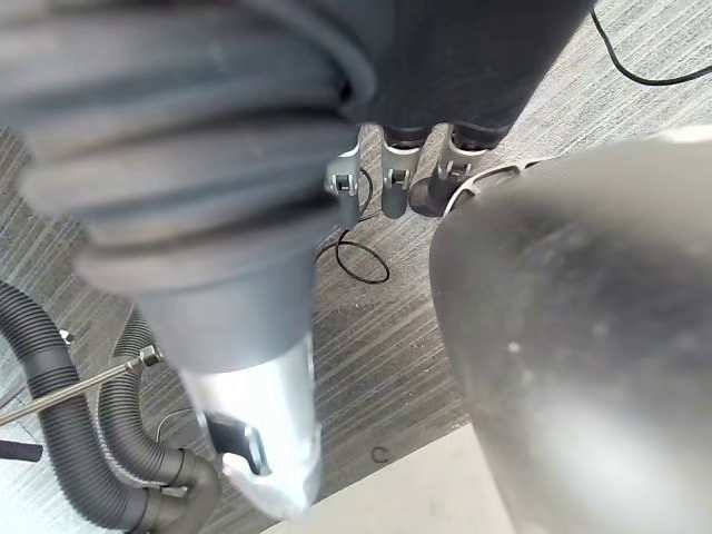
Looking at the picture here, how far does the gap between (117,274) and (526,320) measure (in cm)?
7.0

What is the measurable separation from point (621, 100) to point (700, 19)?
0.160 metres

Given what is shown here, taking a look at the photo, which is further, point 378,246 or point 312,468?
point 378,246

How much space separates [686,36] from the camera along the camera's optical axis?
0.500 m

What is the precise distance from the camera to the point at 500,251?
8.4cm

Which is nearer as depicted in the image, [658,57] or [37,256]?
[658,57]

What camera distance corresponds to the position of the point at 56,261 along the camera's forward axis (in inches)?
30.11

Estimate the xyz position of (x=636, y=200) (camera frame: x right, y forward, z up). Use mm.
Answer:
(57, 67, 16)

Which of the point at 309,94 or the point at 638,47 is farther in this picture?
the point at 638,47

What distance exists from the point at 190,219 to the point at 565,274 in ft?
0.221

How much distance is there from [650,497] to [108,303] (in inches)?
36.59

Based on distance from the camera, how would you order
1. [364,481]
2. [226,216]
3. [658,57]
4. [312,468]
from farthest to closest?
1. [364,481]
2. [658,57]
3. [312,468]
4. [226,216]

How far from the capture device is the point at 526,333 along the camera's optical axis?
0.066 meters

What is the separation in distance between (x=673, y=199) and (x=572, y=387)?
4.2cm

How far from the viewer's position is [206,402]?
0.056 metres

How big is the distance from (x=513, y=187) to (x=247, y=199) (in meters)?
0.081

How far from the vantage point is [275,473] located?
0.078 meters

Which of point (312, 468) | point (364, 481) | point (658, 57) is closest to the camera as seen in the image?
point (312, 468)

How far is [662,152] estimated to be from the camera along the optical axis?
127 mm

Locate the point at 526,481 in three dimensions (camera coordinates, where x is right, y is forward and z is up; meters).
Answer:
(0.032, 0.061, -0.036)

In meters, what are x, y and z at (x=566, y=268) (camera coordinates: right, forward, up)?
(0.043, 0.067, 0.002)

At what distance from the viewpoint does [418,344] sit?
67.5cm

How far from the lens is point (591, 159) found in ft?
0.309
